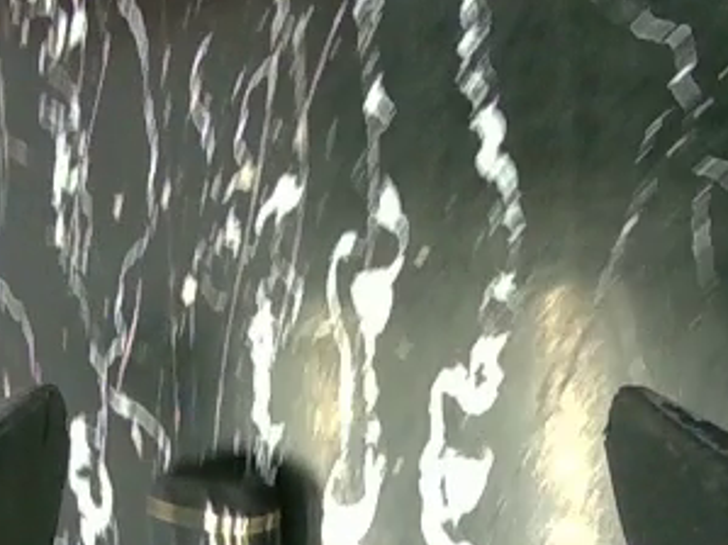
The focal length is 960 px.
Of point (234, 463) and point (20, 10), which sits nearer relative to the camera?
point (234, 463)

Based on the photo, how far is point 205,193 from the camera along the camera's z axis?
13.35 inches

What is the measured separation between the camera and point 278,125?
31.8 centimetres

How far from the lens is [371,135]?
0.298 metres

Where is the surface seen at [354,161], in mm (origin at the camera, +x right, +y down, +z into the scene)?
(-3, -35, 302)

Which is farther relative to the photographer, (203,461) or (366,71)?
(203,461)

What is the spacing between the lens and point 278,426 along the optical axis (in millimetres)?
325

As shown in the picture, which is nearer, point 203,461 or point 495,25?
point 495,25

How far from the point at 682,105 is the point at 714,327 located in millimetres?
57

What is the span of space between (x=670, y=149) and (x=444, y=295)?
7.8 centimetres

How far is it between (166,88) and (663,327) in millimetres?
197

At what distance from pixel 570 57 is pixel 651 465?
158 millimetres

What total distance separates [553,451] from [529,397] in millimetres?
16

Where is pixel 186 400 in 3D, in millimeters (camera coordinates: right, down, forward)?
(-66, 47, 350)

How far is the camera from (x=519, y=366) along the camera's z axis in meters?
0.273

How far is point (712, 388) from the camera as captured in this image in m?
0.243

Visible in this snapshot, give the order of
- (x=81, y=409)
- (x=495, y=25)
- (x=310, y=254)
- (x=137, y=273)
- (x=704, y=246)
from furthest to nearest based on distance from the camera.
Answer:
(x=81, y=409)
(x=137, y=273)
(x=310, y=254)
(x=495, y=25)
(x=704, y=246)

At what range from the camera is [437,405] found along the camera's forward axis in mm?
289

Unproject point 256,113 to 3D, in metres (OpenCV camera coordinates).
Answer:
(-0.036, -0.054, 0.324)

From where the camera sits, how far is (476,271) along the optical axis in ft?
0.916

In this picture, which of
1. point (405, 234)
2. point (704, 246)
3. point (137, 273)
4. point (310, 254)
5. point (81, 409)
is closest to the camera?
point (704, 246)

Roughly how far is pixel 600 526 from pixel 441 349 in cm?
6.7

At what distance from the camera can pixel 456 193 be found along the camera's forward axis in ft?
0.924
